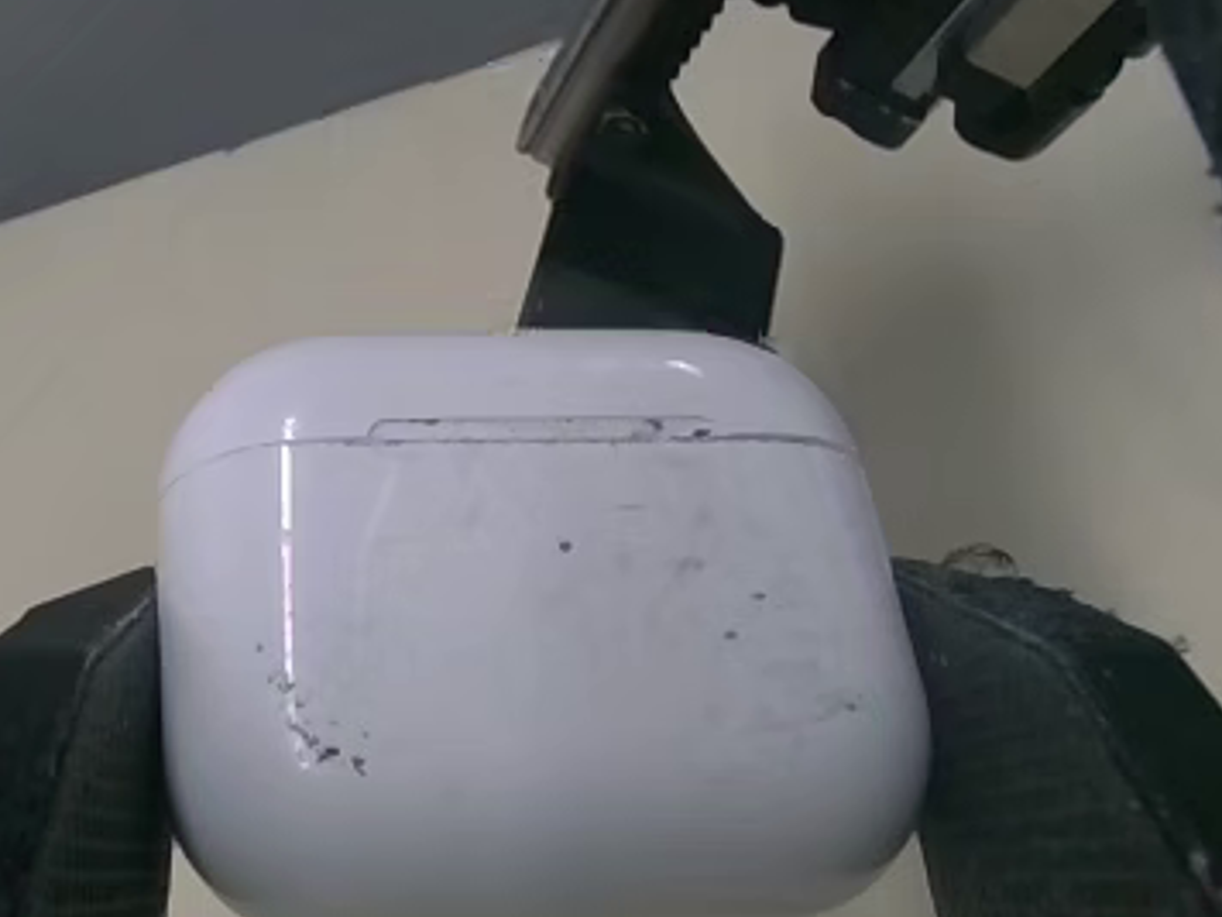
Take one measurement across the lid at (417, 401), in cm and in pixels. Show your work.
True size ≈ 4.5 cm
Edges: (190, 413), (810, 382)
Apparent size = sqrt((810 - 190)^2 + (413 - 382)^2) = 621 px
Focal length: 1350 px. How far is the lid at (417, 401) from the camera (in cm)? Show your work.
Distance from the camera = focal length * true size / apparent size = 1350 * 4.5 / 621 = 9.8 cm
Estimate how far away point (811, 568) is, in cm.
8.9
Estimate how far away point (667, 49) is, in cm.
14.2
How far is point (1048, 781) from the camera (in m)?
0.07
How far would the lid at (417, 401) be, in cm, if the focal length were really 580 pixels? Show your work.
Distance from the camera = focal length * true size / apparent size = 580 * 4.5 / 621 = 4.2 cm
